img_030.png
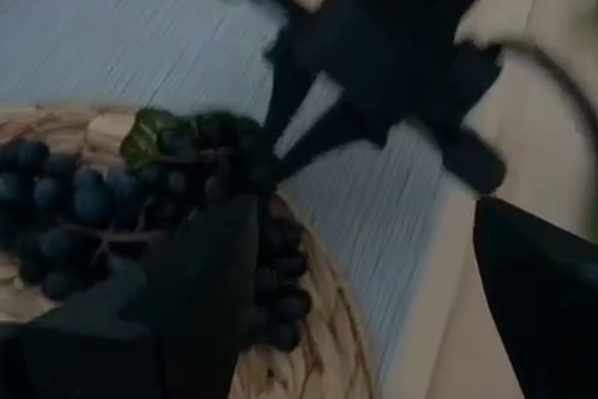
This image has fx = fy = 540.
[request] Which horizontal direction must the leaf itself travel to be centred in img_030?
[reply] Right.
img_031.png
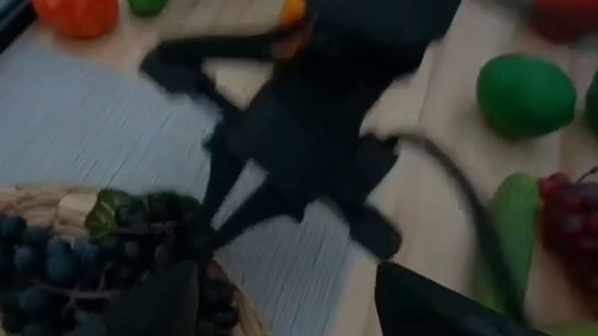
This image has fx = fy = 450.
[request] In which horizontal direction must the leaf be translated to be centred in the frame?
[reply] Right.
